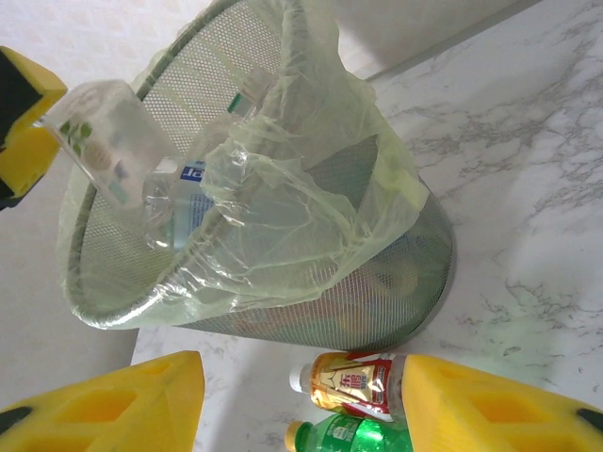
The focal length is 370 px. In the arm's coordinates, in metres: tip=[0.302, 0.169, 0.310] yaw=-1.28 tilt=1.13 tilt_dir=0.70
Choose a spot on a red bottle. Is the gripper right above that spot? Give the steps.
Red bottle: at (353, 381)
Where the gripper would land: (551, 429)
Offset right in the picture ≈ -0.138 m
Offset up in the picture ≈ 0.041 m
Picture right, in the arm's axes = (cos(yaw), sin(yaw)) = (cos(-1.28), sin(-1.28)) = (0.287, -0.958)
Picture up, in the arm's axes = (-sin(yaw), cos(yaw)) = (0.958, 0.287)
Move = offset right × picture right + offset up × picture up = -0.138 × (0.287, -0.958) + 0.041 × (0.958, 0.287) = (0.000, 0.144) m
New position = tip + move = (0.302, 0.169) + (0.000, 0.144) = (0.302, 0.313) m
Distance to move = √(0.000² + 0.144²) = 0.144 m
Lined up (within 0.02 m)? 0.144 ≥ 0.02, so no
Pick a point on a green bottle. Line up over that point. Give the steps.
Green bottle: at (349, 438)
Where the gripper would land: (551, 429)
Offset right in the picture ≈ -0.149 m
Offset up in the picture ≈ -0.005 m
Picture right, in the arm's axes = (cos(yaw), sin(yaw)) = (cos(-1.28), sin(-1.28)) = (0.287, -0.958)
Picture up, in the arm's axes = (-sin(yaw), cos(yaw)) = (0.958, 0.287)
Move = offset right × picture right + offset up × picture up = -0.149 × (0.287, -0.958) + (-0.005) × (0.958, 0.287) = (-0.048, 0.141) m
New position = tip + move = (0.302, 0.169) + (-0.048, 0.141) = (0.254, 0.310) m
Distance to move = √((-0.048)² + 0.141²) = 0.149 m
Already lined up (within 0.02 m)? 0.149 ≥ 0.02, so no
